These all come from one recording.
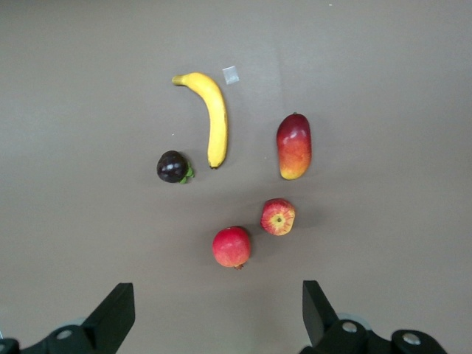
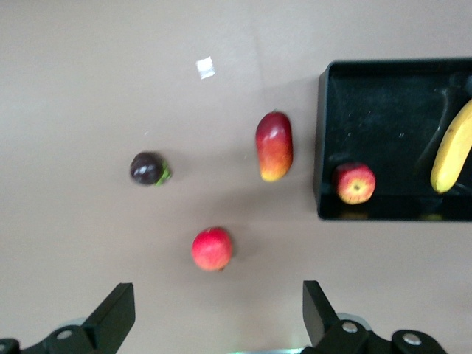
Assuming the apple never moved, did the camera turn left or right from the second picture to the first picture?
right

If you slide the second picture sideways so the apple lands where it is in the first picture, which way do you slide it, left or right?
left

